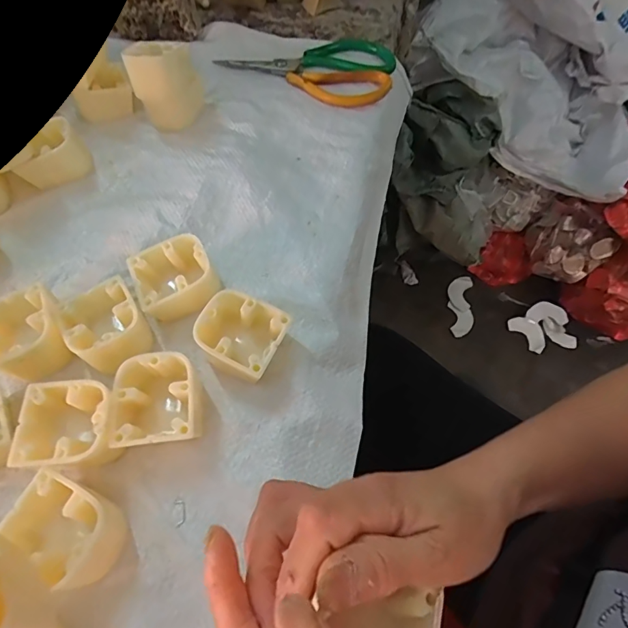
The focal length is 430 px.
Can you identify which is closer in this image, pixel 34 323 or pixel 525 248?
pixel 34 323

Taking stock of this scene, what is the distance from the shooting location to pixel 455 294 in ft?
3.838

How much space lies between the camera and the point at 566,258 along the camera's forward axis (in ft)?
3.358

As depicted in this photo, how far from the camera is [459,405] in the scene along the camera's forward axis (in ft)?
1.662

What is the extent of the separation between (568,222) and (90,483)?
43.36 inches

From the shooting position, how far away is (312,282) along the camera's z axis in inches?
13.16

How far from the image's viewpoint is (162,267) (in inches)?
12.87

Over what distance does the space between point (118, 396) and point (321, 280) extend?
0.165 meters

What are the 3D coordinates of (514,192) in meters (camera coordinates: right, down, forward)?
(0.492, -0.299, 1.051)

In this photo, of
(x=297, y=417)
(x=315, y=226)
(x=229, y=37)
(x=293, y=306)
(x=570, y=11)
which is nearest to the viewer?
(x=297, y=417)

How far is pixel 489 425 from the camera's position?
19.27 inches

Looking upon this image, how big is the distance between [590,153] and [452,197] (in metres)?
0.337

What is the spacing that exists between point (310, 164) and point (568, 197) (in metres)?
0.881

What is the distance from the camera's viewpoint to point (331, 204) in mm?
380

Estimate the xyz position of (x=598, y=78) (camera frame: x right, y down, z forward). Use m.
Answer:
(0.611, -0.505, 0.920)

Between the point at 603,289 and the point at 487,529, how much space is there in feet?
3.494

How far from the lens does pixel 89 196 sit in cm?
39.1

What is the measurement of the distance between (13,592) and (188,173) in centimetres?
31.7

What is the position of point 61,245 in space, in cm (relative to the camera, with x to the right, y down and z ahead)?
(-21.4, -5.8, 36.4)

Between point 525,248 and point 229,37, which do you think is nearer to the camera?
point 229,37

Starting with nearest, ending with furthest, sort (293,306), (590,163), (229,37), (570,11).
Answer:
(293,306) → (229,37) → (570,11) → (590,163)

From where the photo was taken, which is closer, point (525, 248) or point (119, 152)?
point (119, 152)

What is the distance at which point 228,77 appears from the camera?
0.464 meters
